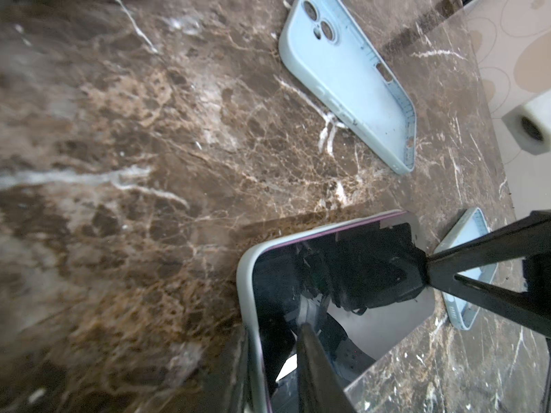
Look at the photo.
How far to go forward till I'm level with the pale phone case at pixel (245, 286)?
0.008 metres.
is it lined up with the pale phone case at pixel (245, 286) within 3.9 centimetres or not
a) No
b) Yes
b)
